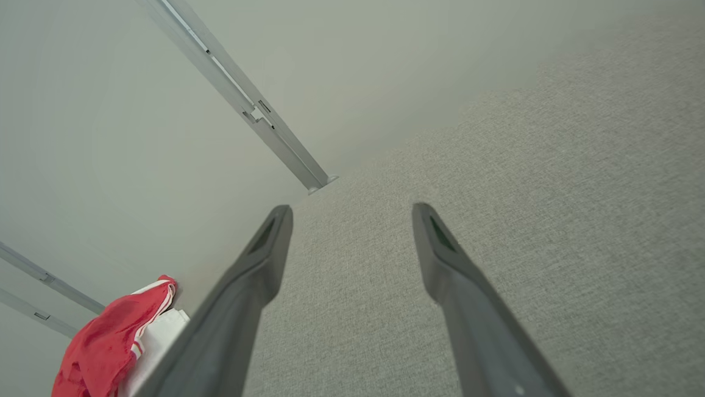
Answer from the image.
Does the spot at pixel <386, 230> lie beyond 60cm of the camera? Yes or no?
No.
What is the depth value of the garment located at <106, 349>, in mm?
The depth is 362mm.
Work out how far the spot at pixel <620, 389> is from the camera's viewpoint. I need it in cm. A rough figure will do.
That's 14cm.
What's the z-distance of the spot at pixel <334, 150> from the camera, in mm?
Approximately 777mm.
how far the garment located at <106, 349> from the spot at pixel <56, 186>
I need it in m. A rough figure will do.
That's roughly 0.75m.
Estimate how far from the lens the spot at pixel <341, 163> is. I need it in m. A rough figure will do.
Close to 0.80m.
